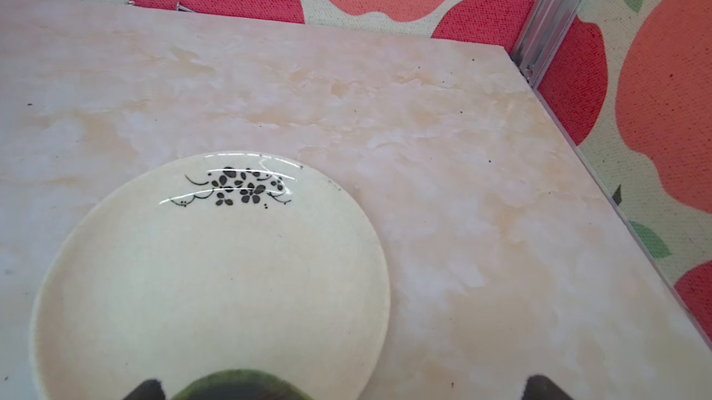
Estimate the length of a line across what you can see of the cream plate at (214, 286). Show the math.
True size ~ 14.6 cm
Opposite edges: (64, 243), (364, 386)
Size in the image = sqrt((364 - 64)**2 + (386 - 243)**2) = 332 px
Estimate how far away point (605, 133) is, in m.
0.356
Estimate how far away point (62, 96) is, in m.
0.257
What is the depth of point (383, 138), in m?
0.278
